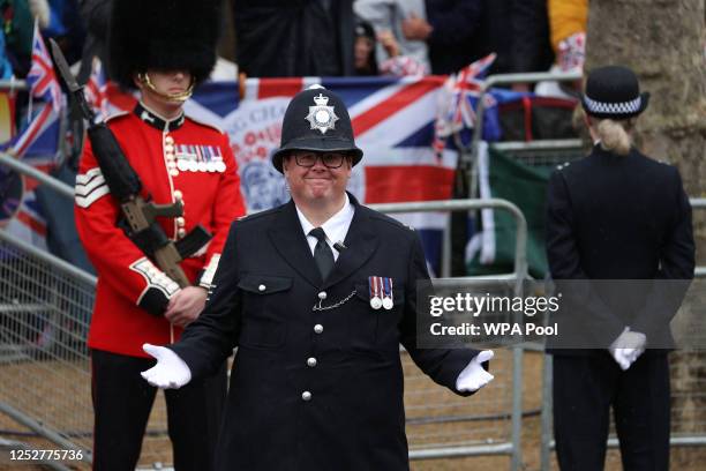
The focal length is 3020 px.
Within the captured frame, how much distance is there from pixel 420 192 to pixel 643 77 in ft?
14.6

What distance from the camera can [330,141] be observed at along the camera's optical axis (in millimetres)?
10078

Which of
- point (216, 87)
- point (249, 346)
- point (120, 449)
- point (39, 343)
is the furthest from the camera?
point (216, 87)

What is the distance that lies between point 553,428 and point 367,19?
7.67 m

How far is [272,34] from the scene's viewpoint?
2080 cm

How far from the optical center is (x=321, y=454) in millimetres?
9984

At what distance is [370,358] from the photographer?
33.1ft

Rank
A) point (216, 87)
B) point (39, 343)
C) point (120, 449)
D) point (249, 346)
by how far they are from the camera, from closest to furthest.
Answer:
point (249, 346) → point (120, 449) → point (39, 343) → point (216, 87)

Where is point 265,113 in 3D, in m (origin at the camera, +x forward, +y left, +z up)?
(19.75, 0.57, 0.80)

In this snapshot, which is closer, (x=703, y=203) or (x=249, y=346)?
(x=249, y=346)

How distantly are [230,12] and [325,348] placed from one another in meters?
11.5

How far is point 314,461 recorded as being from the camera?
9.98 m

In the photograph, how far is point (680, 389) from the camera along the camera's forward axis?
52.5ft

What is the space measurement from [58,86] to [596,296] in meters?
6.19

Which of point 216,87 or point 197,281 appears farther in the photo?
point 216,87

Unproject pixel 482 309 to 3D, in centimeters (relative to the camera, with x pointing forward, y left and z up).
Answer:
(1479, -64, -36)

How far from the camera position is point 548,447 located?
50.0 ft

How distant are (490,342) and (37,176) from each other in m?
2.35

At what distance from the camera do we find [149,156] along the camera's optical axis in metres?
12.8

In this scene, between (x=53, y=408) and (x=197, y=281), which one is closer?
(x=197, y=281)

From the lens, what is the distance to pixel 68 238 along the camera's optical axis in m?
18.3

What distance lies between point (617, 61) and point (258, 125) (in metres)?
3.98

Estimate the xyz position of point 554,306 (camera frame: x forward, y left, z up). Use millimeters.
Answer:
(13539, -903, -318)
